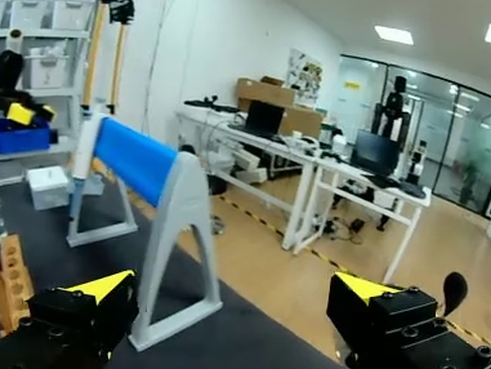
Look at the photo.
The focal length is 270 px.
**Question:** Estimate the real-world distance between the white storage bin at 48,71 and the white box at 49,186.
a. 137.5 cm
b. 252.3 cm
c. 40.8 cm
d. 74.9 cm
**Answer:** a.

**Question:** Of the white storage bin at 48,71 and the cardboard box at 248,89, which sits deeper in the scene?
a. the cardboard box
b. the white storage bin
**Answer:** a.

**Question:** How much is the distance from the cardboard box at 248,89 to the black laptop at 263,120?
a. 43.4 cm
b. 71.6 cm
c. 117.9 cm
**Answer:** c.

